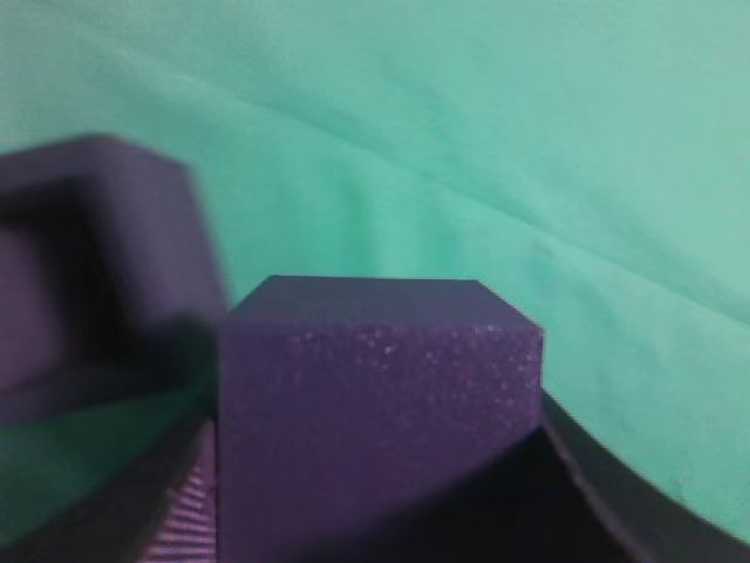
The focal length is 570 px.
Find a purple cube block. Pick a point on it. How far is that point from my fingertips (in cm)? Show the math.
Where the fingertips would meet: pixel (372, 381), depth ≈ 12.1 cm
Purple cube block: pixel (370, 392), depth ≈ 9.2 cm
Ahead = object depth - fingertip depth = 9.2 - 12.1 = -2.9 cm
Right of the fingertips ≈ 0.0 cm
Down from the fingertips ≈ -0.4 cm
Straight-line distance = sqrt(ahead^2 + right^2 + down^2) = sqrt((-2.9)^2 + 0.0^2 + (-0.4)^2) = 2.9 cm
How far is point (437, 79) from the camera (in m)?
0.261
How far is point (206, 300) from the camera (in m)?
0.219
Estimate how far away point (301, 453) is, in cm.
9.2
